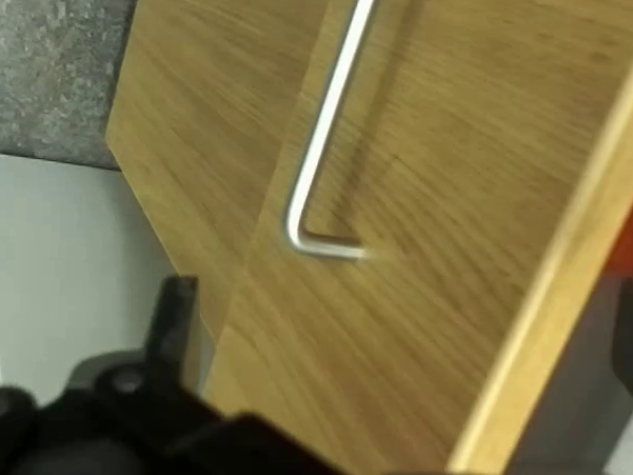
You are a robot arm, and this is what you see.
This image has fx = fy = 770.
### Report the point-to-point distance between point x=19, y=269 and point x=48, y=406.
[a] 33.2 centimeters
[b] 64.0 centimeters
[b]

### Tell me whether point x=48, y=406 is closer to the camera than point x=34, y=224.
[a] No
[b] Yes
[b]

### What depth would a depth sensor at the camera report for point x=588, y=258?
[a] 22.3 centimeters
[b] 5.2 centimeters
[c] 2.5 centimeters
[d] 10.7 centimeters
[a]

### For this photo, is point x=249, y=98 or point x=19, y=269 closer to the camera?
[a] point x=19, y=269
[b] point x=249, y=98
[b]

